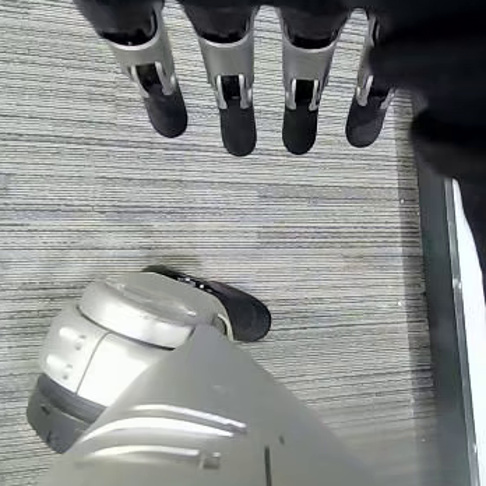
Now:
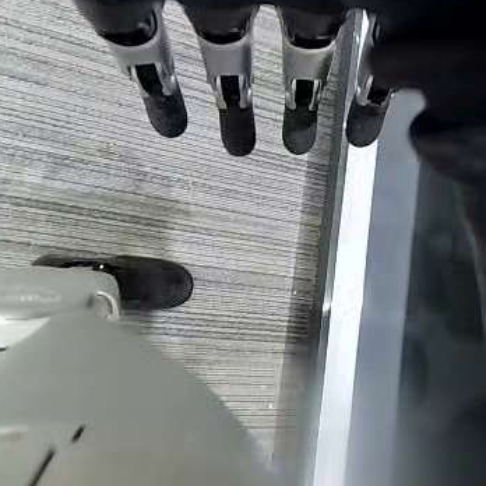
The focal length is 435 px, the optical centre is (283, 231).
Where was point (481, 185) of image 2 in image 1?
on the gripper
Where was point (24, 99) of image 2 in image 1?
hidden
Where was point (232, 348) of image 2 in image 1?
[358, 255]
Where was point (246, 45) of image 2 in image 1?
on the gripper
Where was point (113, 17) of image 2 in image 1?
on the gripper
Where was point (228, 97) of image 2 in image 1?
on the gripper
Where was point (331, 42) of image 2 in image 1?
on the gripper
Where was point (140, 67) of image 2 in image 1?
on the gripper
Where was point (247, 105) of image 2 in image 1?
on the gripper
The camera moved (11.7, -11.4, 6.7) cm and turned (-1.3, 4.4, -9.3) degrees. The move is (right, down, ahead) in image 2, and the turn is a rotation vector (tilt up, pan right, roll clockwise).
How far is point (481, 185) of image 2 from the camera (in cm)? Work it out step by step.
In image 1: it moves with the camera, so can't triangulate
Depth ≈ 6.1 cm
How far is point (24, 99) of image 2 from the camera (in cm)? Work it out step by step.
In image 1: hidden, so can't triangulate
Depth ≈ 48.2 cm
